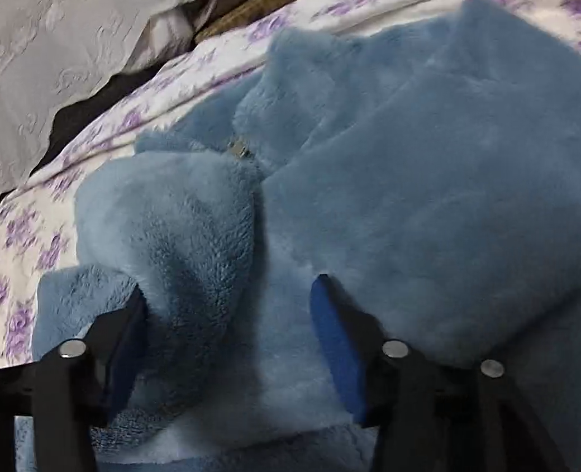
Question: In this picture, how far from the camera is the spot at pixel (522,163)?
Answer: I'd estimate 110 millimetres.

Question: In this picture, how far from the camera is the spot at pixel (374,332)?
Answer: I'd estimate 90 millimetres.

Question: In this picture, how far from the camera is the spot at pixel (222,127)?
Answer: I'd estimate 208 millimetres.

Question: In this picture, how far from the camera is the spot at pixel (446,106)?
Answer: I'd estimate 143 millimetres.

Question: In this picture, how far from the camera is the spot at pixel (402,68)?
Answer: I'd estimate 169 millimetres.

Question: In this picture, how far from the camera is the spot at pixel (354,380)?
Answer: I'd estimate 79 millimetres.

